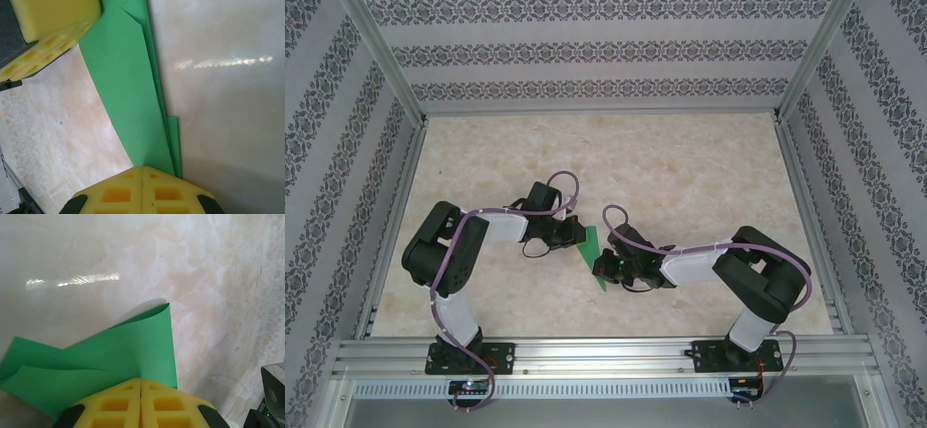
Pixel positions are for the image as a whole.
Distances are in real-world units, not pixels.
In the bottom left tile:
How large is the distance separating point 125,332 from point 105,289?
22 millimetres

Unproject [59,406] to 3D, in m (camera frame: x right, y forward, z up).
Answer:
(-0.030, 0.065, -0.031)

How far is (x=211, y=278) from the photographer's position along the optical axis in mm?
125

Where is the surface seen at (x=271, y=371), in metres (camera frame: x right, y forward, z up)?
(0.092, 0.121, -0.034)

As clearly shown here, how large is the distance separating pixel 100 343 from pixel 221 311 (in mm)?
116

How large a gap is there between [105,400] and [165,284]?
0.06 metres

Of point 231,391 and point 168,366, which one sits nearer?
point 168,366

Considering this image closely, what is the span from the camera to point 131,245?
0.07m

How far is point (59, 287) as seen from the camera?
5.7 cm

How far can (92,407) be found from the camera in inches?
2.46

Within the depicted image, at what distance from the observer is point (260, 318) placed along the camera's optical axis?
0.808ft

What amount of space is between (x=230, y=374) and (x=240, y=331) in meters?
0.05

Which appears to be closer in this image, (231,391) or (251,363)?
(231,391)

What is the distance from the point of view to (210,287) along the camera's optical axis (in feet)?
0.42

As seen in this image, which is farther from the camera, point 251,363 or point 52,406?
point 251,363

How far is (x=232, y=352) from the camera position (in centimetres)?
19.1

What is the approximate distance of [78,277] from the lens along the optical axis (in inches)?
2.37

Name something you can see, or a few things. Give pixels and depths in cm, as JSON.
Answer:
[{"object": "folded bright green paper sheet", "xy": [111, 357], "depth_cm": 7.7}]
